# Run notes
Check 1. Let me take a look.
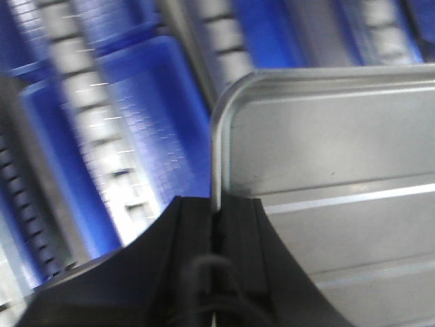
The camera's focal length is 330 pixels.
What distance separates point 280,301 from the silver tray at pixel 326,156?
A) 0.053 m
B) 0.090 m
B)
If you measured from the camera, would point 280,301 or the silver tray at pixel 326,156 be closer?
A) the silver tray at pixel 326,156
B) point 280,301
B)
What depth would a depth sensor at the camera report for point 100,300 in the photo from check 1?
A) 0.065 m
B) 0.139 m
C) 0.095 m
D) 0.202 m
A)
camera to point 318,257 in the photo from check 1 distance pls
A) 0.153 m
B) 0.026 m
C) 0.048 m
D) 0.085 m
A)
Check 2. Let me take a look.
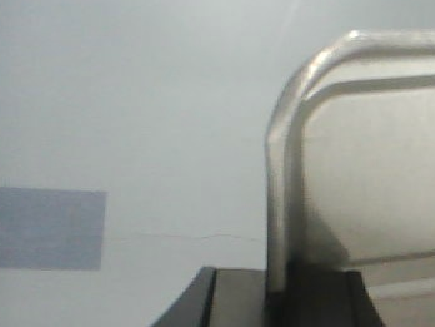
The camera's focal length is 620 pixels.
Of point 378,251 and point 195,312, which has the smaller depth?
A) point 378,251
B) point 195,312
B)
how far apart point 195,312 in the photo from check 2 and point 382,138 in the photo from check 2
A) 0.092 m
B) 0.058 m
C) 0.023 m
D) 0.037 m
B)
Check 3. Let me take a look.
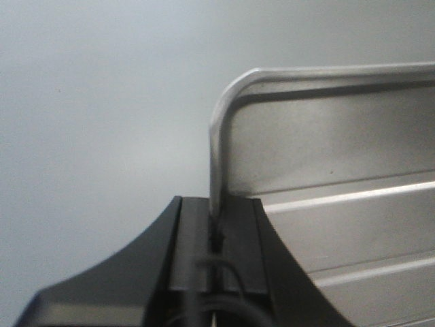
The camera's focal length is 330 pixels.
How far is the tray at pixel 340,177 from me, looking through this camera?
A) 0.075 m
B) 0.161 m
B)
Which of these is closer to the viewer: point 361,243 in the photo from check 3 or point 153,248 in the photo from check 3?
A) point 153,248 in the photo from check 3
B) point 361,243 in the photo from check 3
A)
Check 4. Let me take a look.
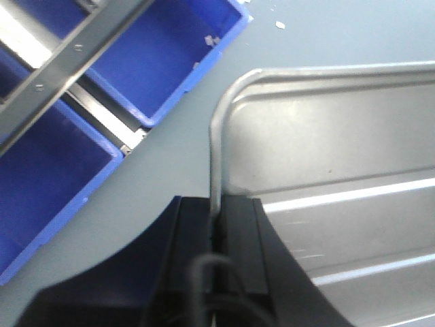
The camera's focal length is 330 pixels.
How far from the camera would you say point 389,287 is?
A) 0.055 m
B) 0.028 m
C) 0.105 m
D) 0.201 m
D)
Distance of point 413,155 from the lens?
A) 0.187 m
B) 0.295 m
A)
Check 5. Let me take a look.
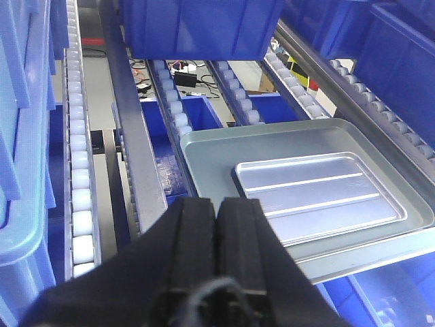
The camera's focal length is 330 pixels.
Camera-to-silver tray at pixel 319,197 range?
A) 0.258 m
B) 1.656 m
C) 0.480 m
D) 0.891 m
C)
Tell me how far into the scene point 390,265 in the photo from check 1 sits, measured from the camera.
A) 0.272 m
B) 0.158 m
B)
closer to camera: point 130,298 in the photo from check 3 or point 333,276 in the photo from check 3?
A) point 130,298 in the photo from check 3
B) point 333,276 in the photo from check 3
A)
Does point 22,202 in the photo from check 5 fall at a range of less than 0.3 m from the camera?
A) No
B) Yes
B)
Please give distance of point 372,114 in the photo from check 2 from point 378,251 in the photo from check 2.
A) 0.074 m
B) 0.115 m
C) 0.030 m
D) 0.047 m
C)
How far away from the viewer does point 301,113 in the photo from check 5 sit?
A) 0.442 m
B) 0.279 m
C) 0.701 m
C)
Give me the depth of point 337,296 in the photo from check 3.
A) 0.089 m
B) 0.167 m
B)
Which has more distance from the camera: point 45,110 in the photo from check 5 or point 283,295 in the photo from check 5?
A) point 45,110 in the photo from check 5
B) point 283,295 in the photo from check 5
A)
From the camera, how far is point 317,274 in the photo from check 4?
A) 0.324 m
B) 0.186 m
B)
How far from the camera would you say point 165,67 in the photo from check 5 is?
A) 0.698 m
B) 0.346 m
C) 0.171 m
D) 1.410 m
A)
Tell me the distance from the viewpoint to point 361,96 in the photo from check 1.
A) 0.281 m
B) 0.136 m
B)
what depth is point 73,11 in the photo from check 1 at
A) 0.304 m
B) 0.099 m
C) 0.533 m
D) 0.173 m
A)
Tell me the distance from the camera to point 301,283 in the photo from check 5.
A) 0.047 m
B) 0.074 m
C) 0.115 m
B)
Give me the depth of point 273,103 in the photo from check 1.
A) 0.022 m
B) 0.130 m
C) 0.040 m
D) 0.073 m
B)
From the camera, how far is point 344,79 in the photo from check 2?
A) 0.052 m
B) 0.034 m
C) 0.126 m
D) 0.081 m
C)
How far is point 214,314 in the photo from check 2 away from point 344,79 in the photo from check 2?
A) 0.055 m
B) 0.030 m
A)
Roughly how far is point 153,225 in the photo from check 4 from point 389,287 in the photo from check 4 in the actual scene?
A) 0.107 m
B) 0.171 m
B)
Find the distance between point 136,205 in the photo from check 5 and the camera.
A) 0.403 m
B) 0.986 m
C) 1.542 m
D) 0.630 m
A)
